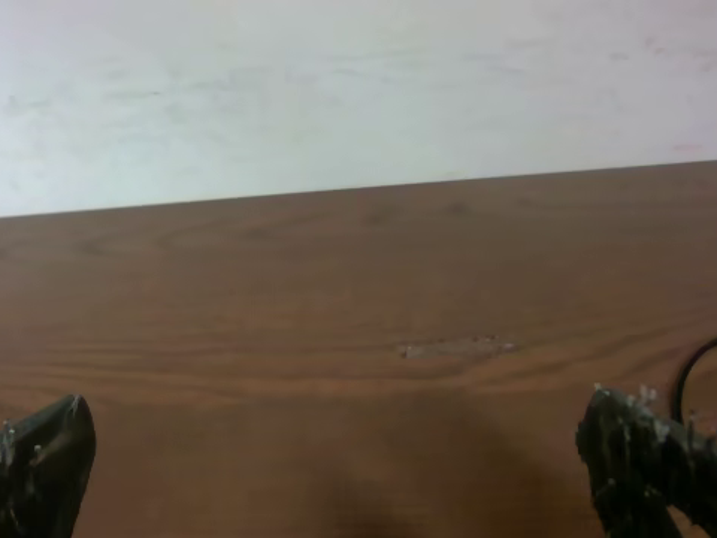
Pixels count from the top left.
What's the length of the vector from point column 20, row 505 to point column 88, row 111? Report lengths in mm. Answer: 588 millimetres
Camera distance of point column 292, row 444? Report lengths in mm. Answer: 295 millimetres
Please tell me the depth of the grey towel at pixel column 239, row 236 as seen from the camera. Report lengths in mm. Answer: I can't tell, because I don't see any grey towel.
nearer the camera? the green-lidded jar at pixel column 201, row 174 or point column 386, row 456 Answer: I can't find the green-lidded jar in this picture.
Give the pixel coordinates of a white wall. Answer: column 303, row 90
